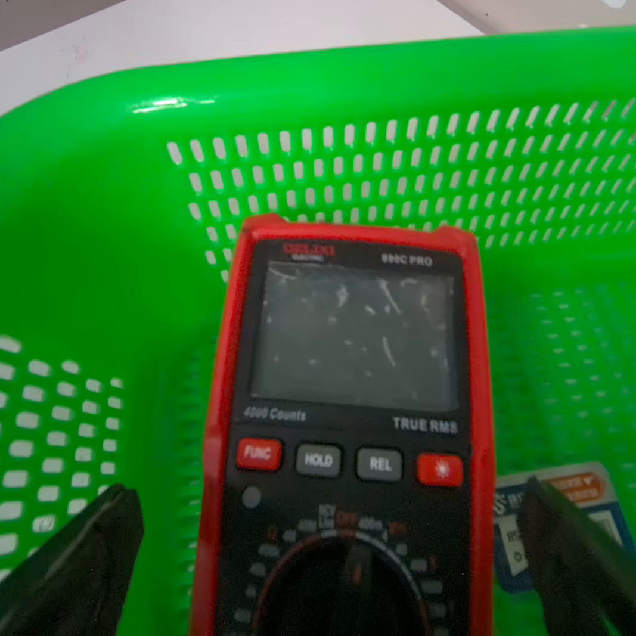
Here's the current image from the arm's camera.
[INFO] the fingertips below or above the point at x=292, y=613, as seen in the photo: above
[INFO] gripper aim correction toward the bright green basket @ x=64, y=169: left by 80mm; up by 60mm
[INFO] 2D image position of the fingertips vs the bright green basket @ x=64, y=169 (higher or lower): lower
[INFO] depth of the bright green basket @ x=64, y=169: 120mm
